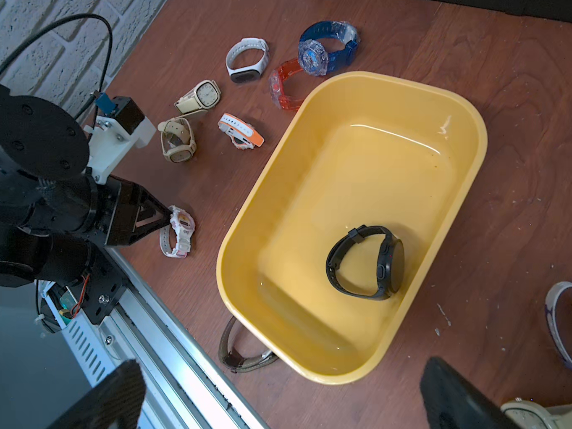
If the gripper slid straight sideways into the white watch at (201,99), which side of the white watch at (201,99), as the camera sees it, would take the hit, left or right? Right.
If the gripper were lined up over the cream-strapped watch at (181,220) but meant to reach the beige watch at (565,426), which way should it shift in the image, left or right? Right.
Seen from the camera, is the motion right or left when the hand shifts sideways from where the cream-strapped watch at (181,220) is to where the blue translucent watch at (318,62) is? Right.
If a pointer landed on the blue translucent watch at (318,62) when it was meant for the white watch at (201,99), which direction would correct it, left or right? Left.
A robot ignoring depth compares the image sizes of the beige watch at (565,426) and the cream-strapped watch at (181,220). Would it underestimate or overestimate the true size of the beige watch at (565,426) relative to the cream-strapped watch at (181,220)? Overestimate.
